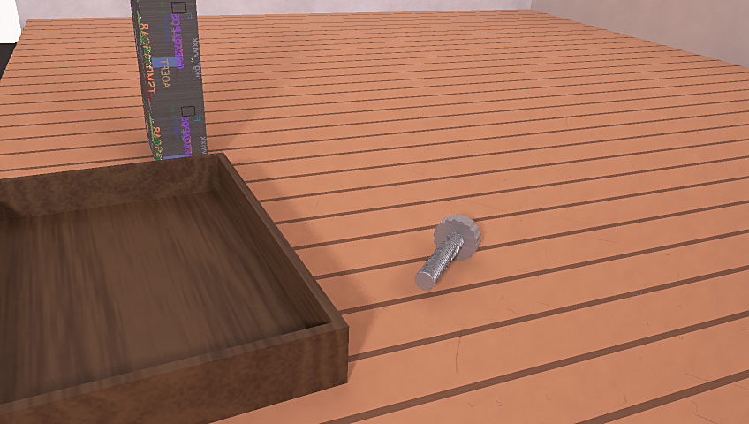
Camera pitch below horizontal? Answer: About 26°.
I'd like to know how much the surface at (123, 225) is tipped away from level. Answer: About 0°.
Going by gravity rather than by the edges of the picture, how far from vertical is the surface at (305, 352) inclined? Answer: About 0°.
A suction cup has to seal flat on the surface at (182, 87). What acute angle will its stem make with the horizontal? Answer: About 0°.
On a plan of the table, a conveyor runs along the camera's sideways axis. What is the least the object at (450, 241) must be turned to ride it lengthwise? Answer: About 65°.
